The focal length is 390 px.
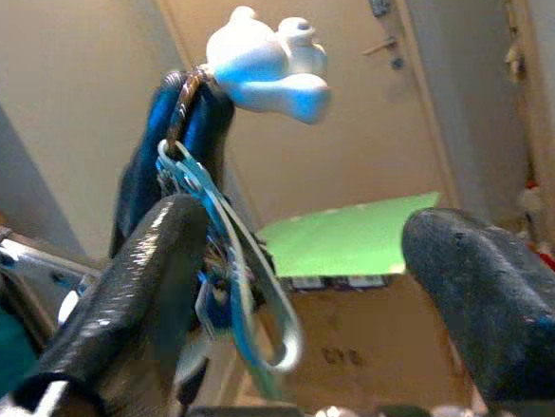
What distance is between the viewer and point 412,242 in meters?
0.10

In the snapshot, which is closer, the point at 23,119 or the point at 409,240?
the point at 409,240

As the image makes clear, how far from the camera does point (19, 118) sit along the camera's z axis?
87.6 cm

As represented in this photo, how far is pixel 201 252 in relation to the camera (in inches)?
3.70

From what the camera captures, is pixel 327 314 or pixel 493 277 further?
pixel 327 314

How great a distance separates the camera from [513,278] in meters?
0.07

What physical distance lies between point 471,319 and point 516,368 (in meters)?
0.01

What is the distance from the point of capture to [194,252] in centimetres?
8.9

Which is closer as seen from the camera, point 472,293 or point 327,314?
point 472,293

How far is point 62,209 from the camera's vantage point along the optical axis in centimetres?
90.4

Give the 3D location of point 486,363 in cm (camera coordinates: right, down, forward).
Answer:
(3.9, 2.9, 7.2)

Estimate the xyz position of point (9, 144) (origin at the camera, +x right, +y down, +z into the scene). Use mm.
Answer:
(-604, -143, 867)

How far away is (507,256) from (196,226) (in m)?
0.07

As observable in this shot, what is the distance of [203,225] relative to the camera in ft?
0.33

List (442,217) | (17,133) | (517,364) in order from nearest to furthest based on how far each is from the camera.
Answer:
1. (517,364)
2. (442,217)
3. (17,133)

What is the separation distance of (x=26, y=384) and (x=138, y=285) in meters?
0.02

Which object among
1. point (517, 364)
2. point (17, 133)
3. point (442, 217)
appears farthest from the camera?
point (17, 133)

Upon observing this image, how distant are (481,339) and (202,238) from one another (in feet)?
0.21

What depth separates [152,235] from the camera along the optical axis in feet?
0.26

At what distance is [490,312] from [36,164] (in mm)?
1006

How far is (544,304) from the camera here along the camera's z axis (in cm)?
6.1

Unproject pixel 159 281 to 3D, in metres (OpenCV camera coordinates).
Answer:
(-0.021, 0.013, 0.069)
